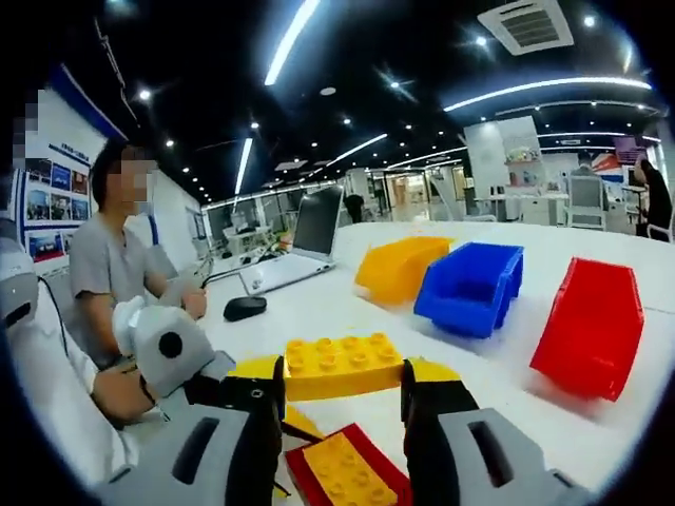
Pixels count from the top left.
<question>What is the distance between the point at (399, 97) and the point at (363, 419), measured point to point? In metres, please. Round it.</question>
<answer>3.93 m.</answer>
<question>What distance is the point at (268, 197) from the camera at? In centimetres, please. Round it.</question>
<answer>545 cm.</answer>
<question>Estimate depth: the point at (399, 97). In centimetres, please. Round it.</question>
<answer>286 cm.</answer>
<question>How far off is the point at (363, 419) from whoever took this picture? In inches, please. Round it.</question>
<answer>6 in.</answer>
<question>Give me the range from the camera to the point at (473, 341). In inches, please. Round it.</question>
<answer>9 in.</answer>
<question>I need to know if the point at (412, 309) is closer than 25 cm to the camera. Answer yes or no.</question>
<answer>No.</answer>
